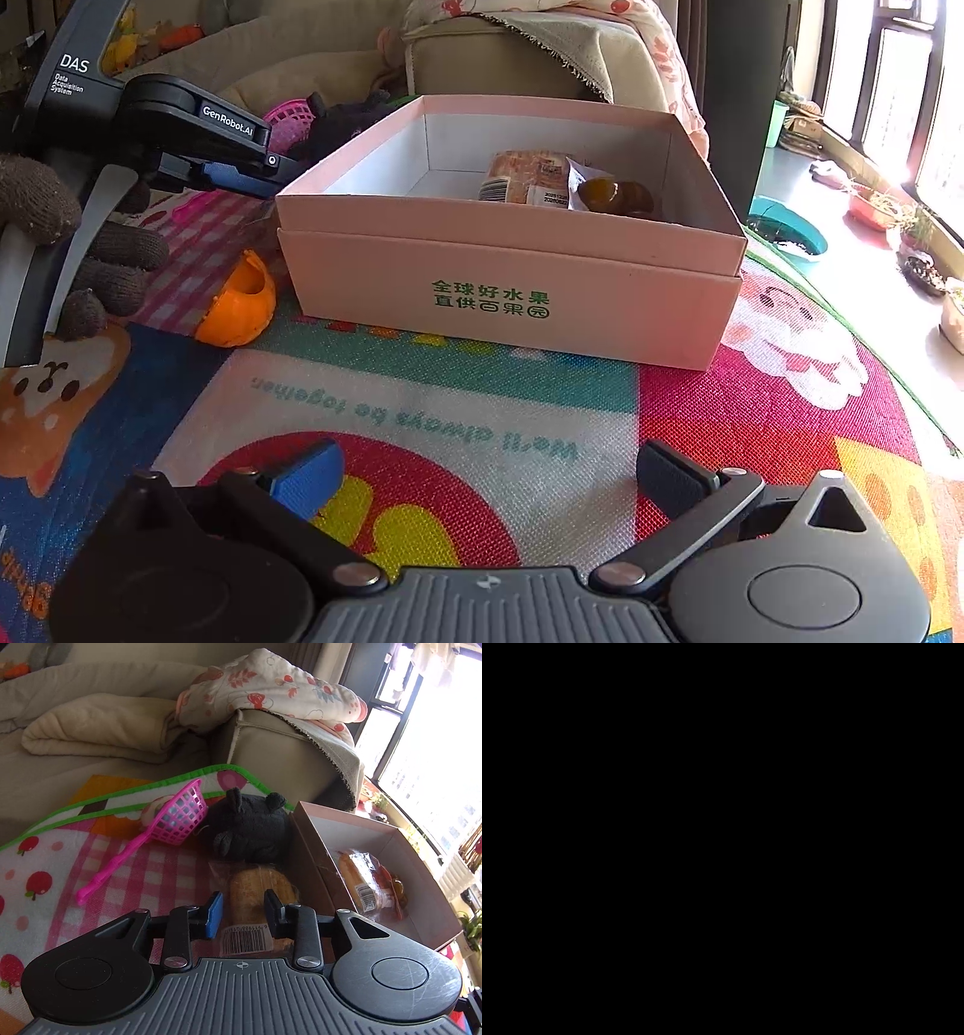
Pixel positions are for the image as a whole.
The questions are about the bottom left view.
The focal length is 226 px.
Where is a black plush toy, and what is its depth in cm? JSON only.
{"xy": [250, 827], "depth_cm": 19.6}
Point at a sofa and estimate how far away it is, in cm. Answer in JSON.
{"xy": [271, 739], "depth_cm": 31.1}
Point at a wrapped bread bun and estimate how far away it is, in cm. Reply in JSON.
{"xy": [256, 893], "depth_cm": 16.5}
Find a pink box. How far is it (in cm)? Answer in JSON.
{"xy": [313, 859], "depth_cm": 19.5}
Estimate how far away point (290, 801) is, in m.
0.388
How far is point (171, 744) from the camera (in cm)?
50.1
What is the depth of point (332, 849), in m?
0.294
